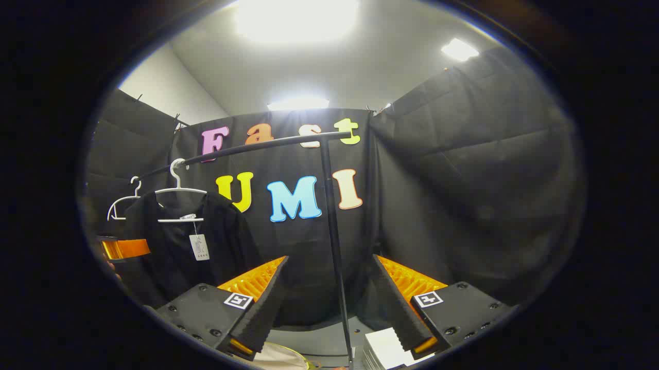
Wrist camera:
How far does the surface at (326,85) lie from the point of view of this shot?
Approximately 238.7 centimetres
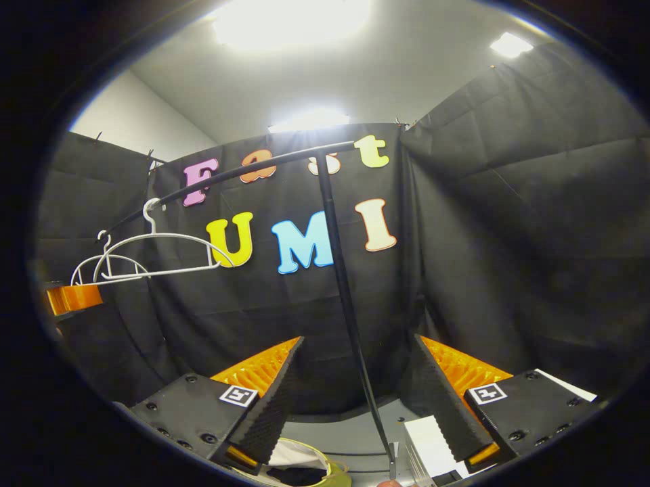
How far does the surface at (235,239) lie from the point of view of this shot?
Approximately 112.1 centimetres
